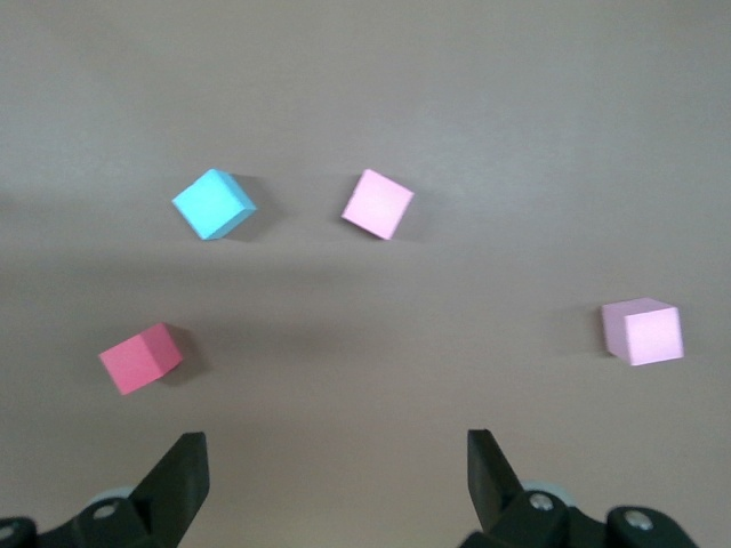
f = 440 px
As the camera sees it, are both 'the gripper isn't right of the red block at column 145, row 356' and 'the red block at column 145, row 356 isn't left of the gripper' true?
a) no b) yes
a) no
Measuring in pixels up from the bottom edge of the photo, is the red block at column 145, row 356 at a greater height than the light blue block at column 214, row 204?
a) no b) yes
a) no
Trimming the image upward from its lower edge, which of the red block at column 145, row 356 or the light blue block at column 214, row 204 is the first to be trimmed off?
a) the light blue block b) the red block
b) the red block
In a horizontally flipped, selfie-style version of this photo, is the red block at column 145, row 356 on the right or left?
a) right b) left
a) right
